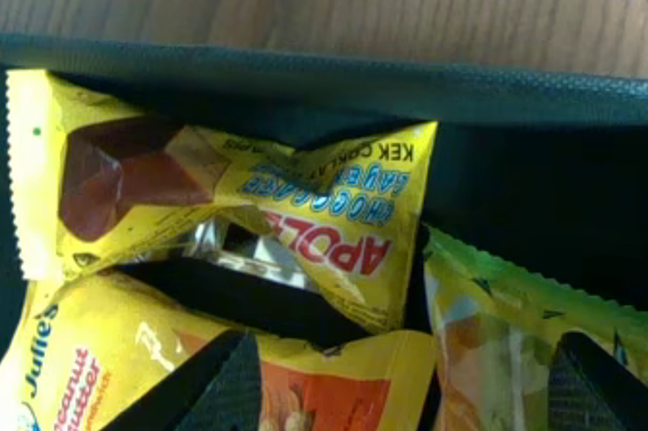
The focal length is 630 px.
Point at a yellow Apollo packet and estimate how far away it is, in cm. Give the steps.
Pixel: (122, 176)
Opposite edges: (12, 175), (417, 228)
Span in pixels = √((417 - 12)² + (228 - 175)²) = 408 px
True span ≈ 9.8 cm
Depth = focal length × true span / span in pixels = 630 × 9.8 / 408 = 15.1 cm
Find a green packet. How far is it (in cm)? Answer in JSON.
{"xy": [501, 308], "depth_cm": 12.1}
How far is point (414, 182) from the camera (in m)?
0.138
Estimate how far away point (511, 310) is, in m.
0.120
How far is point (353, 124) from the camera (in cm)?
15.1
